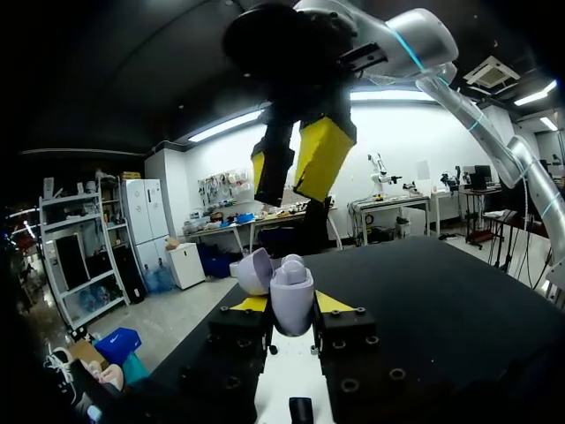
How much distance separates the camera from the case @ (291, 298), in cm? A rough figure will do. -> 9
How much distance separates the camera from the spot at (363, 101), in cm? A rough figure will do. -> 264
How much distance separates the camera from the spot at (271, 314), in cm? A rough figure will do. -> 9
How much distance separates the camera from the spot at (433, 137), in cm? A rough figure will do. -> 247
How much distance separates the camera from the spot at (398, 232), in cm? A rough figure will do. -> 259
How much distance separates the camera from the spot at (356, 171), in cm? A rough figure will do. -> 286
